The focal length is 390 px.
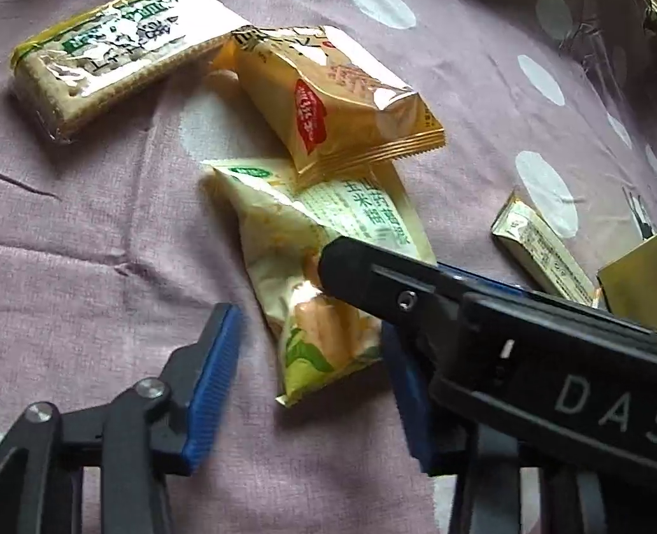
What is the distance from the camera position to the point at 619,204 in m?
0.30

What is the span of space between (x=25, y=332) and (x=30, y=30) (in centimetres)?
14.8

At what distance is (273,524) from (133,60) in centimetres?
17.3

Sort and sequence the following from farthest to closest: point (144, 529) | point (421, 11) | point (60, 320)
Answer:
point (421, 11) > point (60, 320) > point (144, 529)

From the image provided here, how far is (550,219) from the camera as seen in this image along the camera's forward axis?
224 millimetres

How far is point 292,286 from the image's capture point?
0.417 feet

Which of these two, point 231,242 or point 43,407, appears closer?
point 43,407

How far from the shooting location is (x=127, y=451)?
64mm

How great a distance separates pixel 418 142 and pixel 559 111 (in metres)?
0.26

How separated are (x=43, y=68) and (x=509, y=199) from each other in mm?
235

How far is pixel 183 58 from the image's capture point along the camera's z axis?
13.8cm

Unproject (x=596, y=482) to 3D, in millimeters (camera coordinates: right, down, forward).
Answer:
(52, 44, 54)

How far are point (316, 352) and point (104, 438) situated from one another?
67 millimetres

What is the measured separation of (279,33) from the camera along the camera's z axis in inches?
5.77

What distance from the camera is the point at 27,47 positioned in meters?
0.10

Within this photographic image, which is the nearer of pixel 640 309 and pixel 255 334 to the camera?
pixel 255 334

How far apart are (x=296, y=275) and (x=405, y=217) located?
0.172 ft

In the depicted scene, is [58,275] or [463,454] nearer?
[463,454]

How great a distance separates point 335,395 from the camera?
12.8 cm

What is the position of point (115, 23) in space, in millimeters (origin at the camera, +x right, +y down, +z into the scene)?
(-92, -102, 125)

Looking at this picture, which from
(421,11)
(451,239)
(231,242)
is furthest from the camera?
(421,11)

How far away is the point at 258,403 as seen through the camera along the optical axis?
0.383 ft

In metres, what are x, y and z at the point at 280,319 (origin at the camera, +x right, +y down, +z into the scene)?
(-0.015, 0.017, 0.124)
